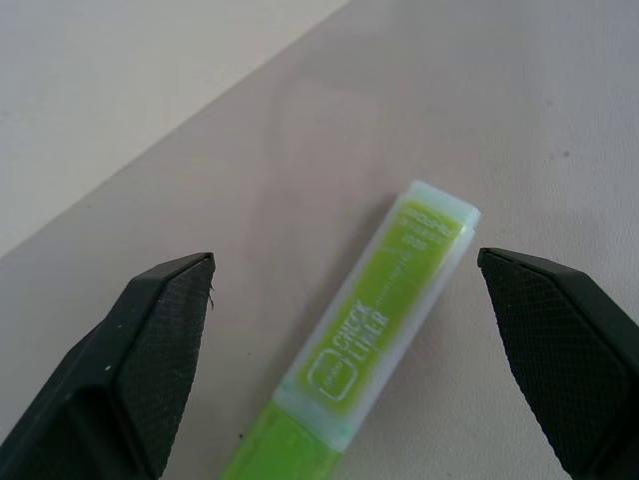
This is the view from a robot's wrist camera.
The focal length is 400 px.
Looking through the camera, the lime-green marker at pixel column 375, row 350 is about 4.3 in away.
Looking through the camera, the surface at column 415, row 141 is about 5.7 in away.
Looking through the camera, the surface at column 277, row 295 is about 5.2 in away.
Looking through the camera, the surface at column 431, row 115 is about 5.8 in away.
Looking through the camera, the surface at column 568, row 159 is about 5.1 in away.
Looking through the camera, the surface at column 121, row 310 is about 2.7 in away.
